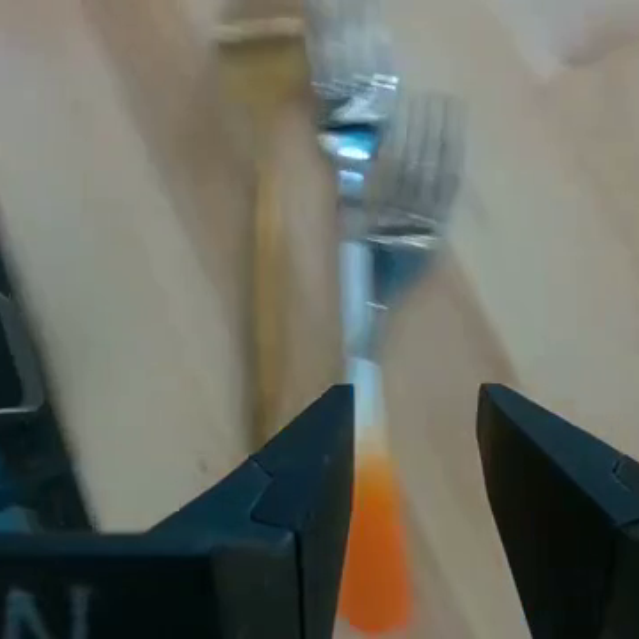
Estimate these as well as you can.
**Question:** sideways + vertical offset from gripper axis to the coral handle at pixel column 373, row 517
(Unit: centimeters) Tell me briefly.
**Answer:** Go 1.1 centimeters to the left and 5.4 centimeters down.

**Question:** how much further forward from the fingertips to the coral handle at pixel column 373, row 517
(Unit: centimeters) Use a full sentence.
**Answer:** The gripper's remaining advance to be level with the coral handle at pixel column 373, row 517 is 3.5 centimeters.

